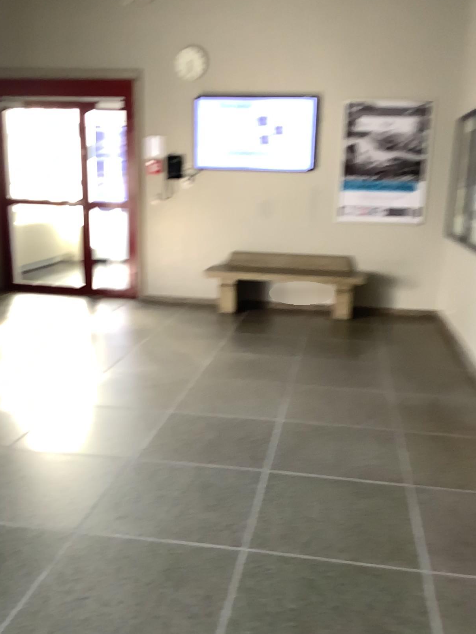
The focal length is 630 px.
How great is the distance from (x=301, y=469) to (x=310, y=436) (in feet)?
1.34

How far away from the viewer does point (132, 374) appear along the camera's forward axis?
4447 millimetres

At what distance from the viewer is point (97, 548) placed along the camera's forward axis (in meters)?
2.39

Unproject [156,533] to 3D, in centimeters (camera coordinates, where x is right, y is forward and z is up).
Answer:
(-33, 250, -87)

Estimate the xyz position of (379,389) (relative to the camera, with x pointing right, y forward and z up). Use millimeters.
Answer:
(965, 4272, -493)

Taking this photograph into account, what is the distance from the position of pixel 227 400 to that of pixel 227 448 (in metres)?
0.69

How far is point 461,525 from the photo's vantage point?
8.52ft

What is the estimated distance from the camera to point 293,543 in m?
2.45

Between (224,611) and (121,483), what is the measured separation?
998 millimetres

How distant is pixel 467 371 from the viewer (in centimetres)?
470

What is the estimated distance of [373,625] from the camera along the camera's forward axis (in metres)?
2.01

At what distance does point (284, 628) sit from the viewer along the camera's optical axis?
198 cm

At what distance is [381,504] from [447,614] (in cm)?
71

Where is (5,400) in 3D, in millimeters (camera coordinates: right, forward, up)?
(-1458, 3939, -527)

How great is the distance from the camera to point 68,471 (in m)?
3.01

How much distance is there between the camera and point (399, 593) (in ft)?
7.11
